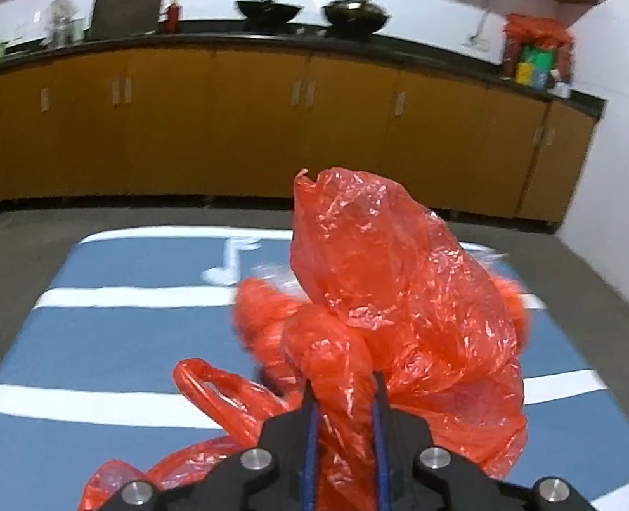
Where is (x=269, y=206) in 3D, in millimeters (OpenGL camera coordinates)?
(-206, 224, -1754)

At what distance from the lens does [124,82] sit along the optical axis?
1345mm

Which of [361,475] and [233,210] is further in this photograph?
[233,210]

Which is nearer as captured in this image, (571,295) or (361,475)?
(361,475)

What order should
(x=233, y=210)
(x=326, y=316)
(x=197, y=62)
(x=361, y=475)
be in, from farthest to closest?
(x=233, y=210), (x=197, y=62), (x=326, y=316), (x=361, y=475)

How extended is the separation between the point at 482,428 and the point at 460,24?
230.7cm

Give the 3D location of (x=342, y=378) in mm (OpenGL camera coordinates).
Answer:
(7, -34, -105)

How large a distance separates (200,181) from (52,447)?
152.2cm

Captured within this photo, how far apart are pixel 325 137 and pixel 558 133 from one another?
1.173 m

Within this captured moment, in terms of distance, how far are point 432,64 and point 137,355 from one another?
62.44 inches

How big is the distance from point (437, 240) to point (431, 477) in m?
0.103

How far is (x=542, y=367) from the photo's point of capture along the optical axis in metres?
0.309

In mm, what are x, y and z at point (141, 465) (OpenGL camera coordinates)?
(-110, -125, -198)

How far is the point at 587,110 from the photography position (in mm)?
1550

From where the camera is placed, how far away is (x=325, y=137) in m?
1.578

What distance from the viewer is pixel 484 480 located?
6.0 centimetres

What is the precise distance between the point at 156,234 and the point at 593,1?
2.471 meters

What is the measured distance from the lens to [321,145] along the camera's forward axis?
1592 mm

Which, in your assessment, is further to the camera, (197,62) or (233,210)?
(233,210)

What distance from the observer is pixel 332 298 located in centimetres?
13.0

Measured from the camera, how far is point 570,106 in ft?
5.053

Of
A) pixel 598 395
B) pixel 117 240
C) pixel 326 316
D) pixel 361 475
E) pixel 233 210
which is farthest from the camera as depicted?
pixel 233 210

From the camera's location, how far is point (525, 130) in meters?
1.609
